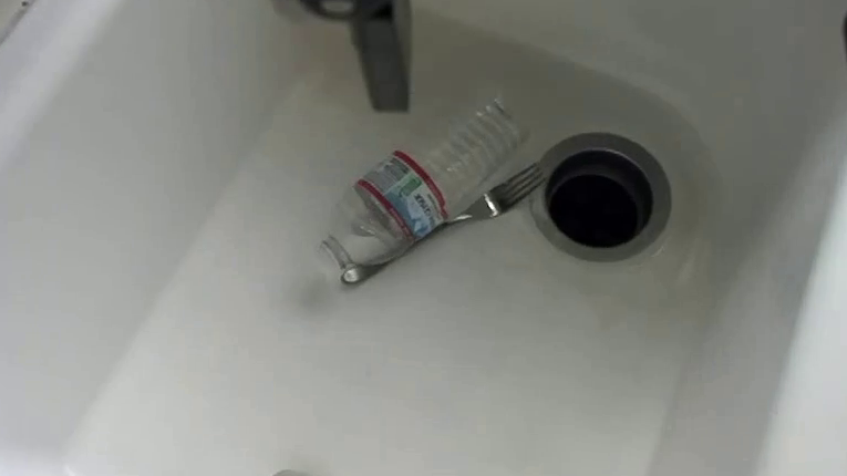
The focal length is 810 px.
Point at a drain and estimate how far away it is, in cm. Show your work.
Location: (603, 208)
Opposite edges: (593, 261), (614, 135)
Apparent span = √((614 − 593)² + (261 − 135)²) = 128 px
Physical span ≈ 7.0 cm
Depth = focal length × physical span ÷ apparent span = 810 × 7.0 ÷ 128 = 44.3 cm
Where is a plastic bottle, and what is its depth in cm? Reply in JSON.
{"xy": [367, 234], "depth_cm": 40.9}
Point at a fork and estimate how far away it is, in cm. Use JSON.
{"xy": [509, 192], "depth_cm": 42.8}
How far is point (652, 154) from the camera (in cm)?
43.7
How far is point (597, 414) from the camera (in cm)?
39.1
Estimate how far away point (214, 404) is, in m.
0.39
